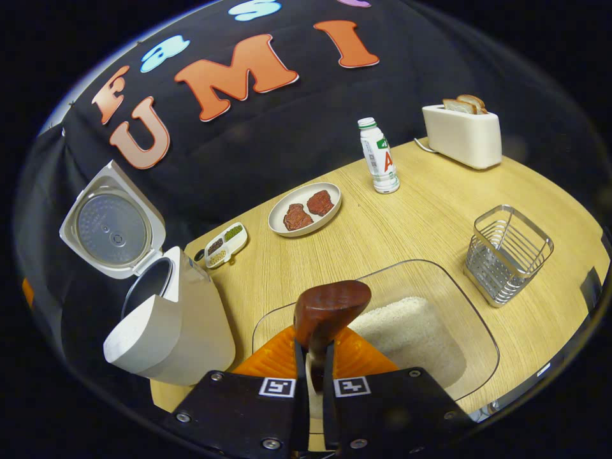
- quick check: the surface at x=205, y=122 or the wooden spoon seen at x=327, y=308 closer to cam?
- The wooden spoon seen at x=327, y=308
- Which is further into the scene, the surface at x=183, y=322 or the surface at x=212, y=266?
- The surface at x=212, y=266
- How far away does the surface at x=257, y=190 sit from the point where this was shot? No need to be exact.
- Approx. 77cm
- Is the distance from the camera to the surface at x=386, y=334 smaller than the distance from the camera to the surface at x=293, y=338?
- No
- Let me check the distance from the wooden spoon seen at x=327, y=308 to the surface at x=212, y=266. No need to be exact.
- Approx. 54cm
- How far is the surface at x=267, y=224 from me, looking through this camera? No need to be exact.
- Approx. 60cm
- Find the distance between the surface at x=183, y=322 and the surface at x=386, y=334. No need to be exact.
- Approx. 25cm
